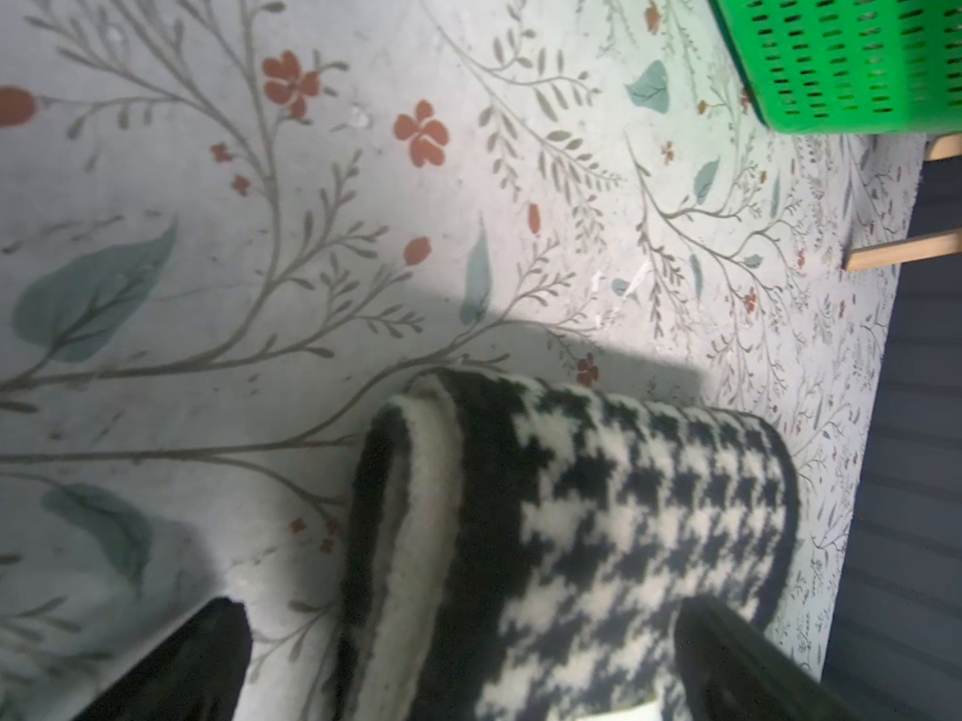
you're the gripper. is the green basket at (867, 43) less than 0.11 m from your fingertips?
No.
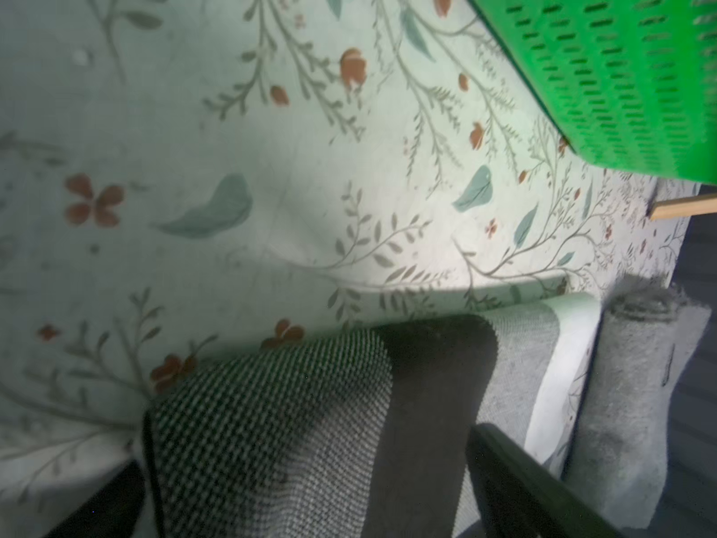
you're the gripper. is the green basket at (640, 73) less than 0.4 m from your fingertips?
Yes.
